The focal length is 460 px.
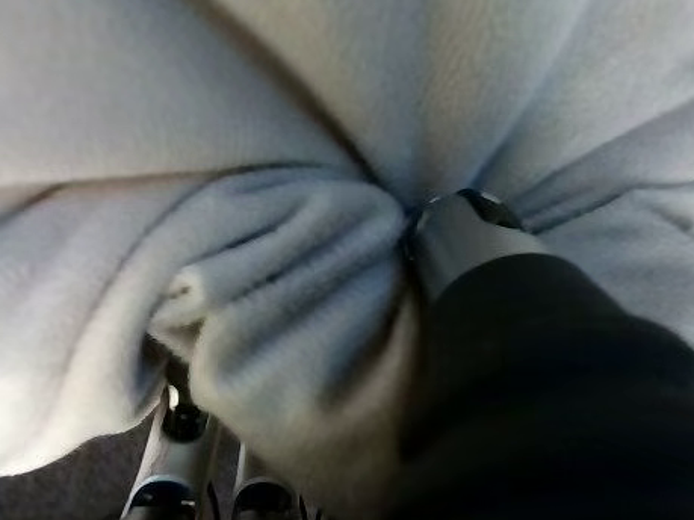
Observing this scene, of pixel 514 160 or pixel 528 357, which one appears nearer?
pixel 528 357

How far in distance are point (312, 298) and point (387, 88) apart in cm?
3.6

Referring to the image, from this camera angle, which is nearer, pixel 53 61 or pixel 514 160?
pixel 53 61

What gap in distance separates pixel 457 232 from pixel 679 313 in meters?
0.04

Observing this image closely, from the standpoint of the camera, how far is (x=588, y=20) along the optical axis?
0.258ft

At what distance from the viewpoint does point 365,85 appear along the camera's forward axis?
0.08m

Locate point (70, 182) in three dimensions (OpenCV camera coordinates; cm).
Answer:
(-4.2, -1.2, 6.9)

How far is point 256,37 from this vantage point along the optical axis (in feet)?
0.23

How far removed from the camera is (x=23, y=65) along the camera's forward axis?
0.203 ft

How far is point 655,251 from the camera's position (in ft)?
0.30

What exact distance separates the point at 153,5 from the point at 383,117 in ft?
0.12

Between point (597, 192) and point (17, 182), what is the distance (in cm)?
10.0

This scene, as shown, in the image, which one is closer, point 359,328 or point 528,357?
point 528,357

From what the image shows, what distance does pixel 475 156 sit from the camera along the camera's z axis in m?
0.09

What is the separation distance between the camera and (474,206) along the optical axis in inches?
3.21

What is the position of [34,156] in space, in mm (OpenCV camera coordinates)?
(-45, -15, 65)

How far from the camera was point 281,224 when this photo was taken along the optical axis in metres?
0.07

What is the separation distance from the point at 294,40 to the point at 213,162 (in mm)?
22

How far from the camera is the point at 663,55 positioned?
0.271 ft

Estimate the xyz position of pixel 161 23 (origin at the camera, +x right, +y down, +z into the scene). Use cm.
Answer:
(-2.6, -3.3, 6.5)
